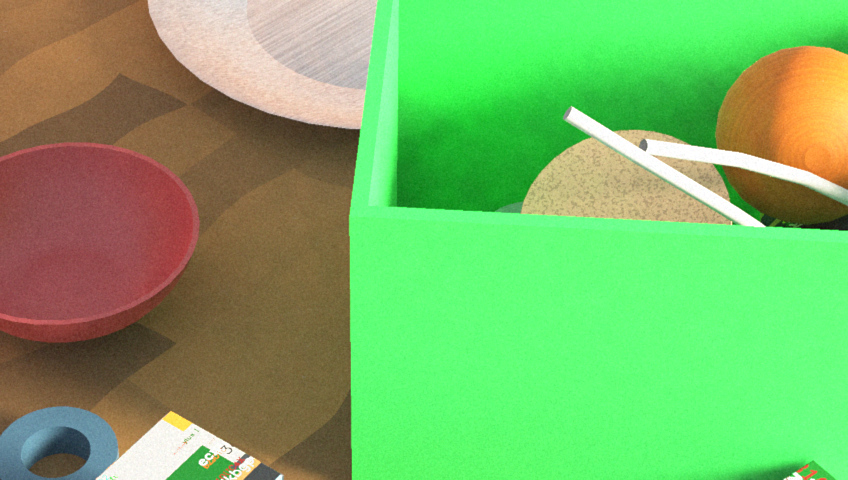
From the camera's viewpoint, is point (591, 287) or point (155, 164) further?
point (155, 164)

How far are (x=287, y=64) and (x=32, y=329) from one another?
0.272 metres

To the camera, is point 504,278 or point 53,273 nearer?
point 504,278

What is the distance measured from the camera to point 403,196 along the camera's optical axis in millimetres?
1186

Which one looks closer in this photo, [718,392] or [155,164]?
[718,392]

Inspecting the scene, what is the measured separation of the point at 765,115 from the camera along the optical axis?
1026 mm

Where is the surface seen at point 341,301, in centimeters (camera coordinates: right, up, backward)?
(-4.2, -3.1, -114.3)

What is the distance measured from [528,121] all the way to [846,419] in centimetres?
24.2

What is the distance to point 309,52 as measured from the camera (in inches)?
50.60

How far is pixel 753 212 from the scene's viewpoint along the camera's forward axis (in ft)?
3.867

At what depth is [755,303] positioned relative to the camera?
37.65 inches

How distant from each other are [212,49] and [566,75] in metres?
0.240

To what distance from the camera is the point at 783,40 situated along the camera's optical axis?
110.1 cm

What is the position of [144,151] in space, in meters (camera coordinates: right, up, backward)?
(-0.152, 0.048, -1.226)

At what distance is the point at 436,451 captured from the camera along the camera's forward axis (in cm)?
103.2

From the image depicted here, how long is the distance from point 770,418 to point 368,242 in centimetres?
20.2

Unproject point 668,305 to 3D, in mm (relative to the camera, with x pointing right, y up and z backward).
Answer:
(104, -28, -960)

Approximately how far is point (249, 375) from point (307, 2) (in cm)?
29.9

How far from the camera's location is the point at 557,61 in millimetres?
1119

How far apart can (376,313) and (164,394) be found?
0.165m

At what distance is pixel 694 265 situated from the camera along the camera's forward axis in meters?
0.944
